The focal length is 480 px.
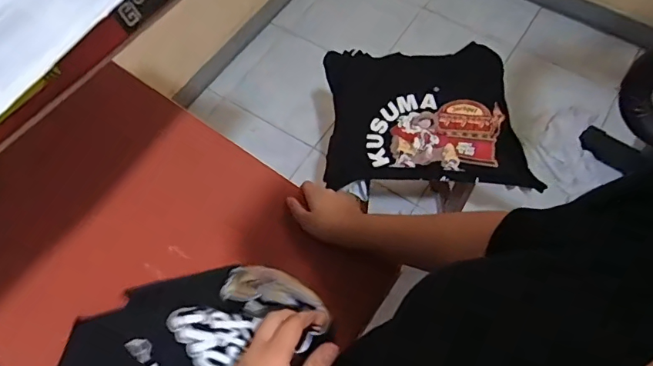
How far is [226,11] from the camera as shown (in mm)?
1667

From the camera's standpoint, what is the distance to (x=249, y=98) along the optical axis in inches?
70.61

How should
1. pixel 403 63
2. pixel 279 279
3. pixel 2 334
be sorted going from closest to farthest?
pixel 279 279
pixel 2 334
pixel 403 63

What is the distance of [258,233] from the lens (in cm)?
64.4

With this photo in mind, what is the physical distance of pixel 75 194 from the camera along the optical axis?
0.816 meters

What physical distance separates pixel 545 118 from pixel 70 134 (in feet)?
4.453

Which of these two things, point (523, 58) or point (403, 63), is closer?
point (403, 63)

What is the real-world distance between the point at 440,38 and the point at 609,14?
537 mm

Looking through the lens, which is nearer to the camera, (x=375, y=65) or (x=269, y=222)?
(x=269, y=222)

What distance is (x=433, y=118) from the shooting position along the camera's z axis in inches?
37.92

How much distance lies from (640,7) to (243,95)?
1308 mm

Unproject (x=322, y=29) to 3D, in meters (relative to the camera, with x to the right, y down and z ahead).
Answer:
(-0.016, -0.585, 1.815)

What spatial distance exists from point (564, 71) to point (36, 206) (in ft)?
4.816

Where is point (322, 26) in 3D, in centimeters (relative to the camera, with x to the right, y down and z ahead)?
(-1.6, -59.5, 181.0)

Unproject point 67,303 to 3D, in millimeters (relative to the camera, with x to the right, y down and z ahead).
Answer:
(-331, 154, 609)

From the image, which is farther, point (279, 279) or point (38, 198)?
point (38, 198)

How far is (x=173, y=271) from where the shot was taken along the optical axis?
2.059 ft

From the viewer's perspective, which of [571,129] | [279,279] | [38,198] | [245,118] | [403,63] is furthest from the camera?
[245,118]

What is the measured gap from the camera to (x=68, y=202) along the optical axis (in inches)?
32.05

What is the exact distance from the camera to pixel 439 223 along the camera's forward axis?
545 mm

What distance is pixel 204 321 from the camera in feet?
1.681

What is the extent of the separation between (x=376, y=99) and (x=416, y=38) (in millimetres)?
878

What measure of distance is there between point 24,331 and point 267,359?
389mm
